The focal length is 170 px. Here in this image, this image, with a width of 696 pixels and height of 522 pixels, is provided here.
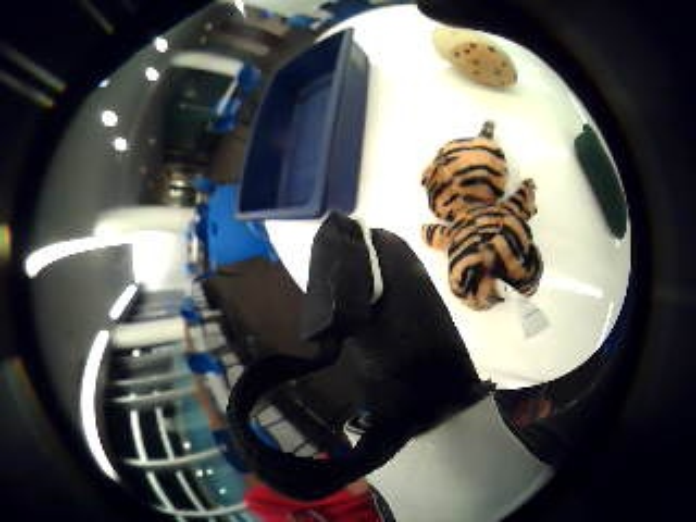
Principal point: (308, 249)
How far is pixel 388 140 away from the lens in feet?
0.664

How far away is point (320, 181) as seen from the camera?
0.157m

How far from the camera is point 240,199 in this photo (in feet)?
1.047

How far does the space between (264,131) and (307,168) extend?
0.503 feet

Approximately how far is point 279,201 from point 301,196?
0.067 metres

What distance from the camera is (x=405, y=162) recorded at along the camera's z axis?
190mm

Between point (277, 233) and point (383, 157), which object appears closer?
point (383, 157)

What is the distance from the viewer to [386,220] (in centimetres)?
21.8

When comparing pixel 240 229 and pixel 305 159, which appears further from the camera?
pixel 240 229

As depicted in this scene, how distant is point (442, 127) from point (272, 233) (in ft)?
1.220

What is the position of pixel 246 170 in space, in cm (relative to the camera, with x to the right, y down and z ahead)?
(-13.1, -16.8, 32.1)

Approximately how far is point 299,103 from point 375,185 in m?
0.333

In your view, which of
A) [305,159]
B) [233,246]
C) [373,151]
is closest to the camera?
[373,151]

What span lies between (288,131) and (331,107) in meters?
0.260

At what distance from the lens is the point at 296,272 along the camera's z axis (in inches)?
13.73

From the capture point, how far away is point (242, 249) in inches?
28.96

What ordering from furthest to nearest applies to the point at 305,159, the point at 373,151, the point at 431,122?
the point at 305,159
the point at 373,151
the point at 431,122

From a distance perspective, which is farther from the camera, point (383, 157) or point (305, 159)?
point (305, 159)

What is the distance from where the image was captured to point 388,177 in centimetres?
21.0

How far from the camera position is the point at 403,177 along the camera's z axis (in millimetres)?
195

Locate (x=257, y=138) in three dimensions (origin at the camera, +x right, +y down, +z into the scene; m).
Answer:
(-0.116, -0.253, 0.324)

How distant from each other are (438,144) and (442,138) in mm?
12

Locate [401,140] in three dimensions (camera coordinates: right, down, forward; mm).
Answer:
(128, -154, 189)
